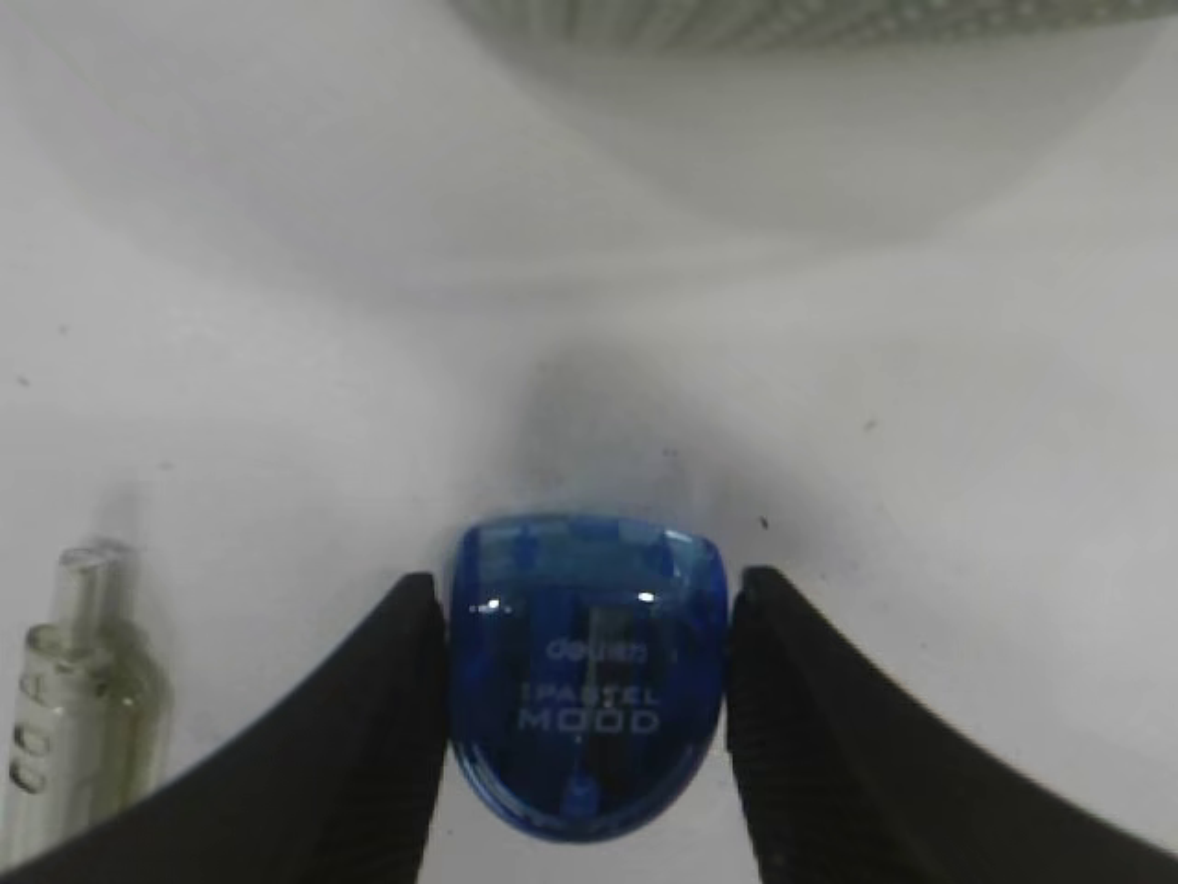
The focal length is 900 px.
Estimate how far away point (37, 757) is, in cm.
11.3
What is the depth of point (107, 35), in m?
0.115
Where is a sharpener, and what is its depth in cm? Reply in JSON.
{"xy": [584, 671], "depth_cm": 11.1}
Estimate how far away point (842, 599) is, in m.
0.130
